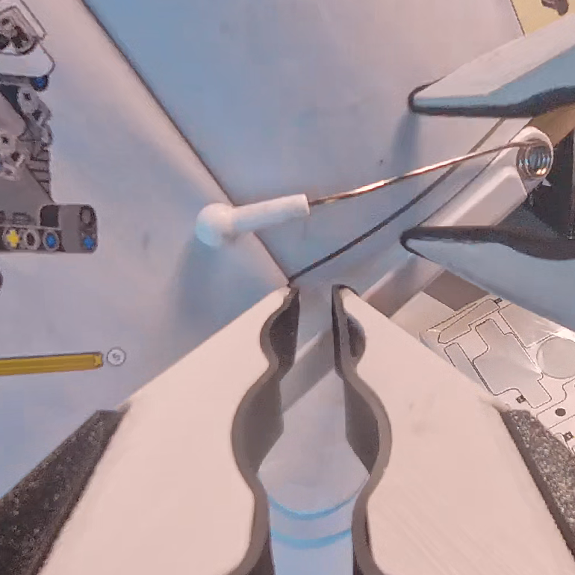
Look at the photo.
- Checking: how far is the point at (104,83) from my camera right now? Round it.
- ~14 centimetres
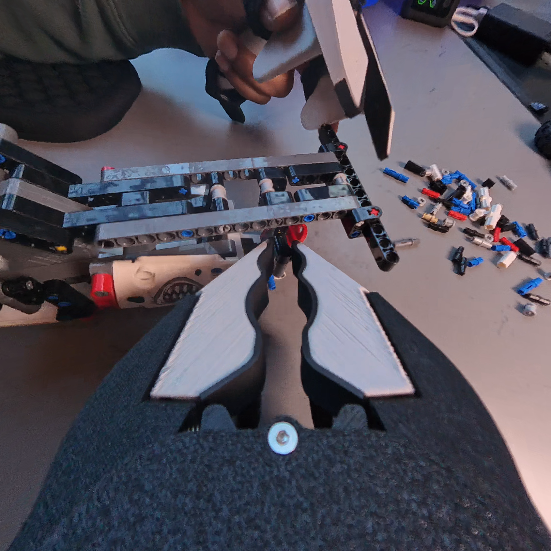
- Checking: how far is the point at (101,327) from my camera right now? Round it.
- ~16 centimetres
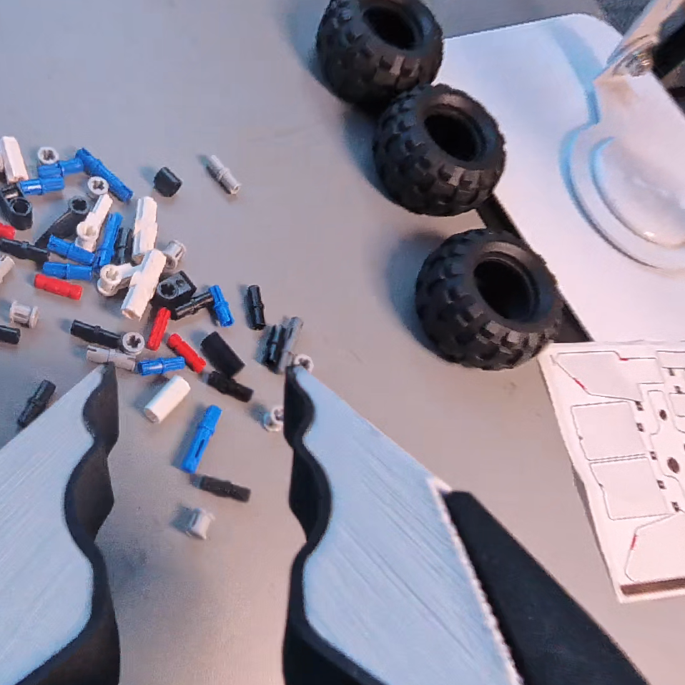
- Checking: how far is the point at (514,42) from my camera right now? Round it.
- ~36 centimetres
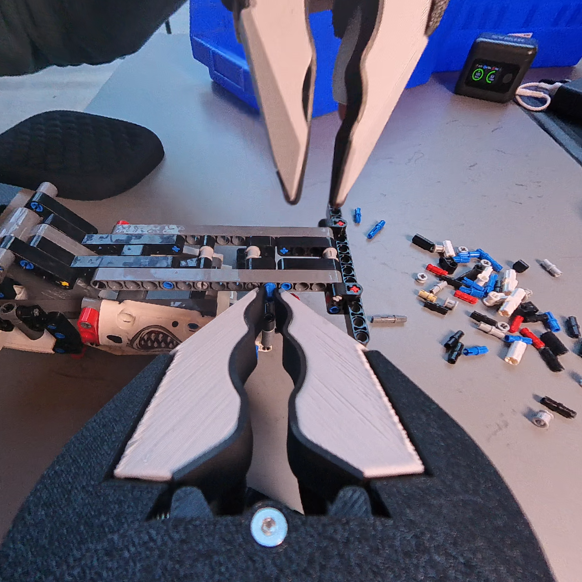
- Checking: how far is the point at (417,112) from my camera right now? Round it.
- ~46 centimetres
